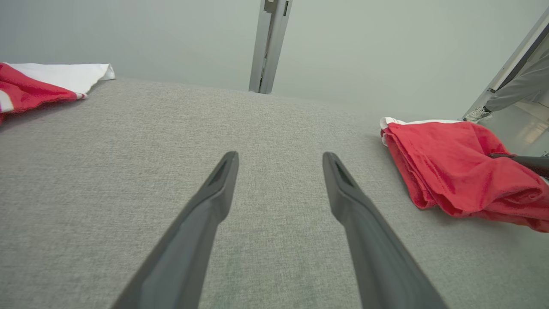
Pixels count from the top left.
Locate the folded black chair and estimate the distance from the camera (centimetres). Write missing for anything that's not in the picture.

missing

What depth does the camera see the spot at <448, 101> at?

about 87.4 cm

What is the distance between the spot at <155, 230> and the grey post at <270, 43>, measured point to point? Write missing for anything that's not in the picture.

about 58.2 cm

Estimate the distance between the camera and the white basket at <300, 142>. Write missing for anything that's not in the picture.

missing

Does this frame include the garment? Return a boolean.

true

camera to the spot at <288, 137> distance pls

about 26.7 cm

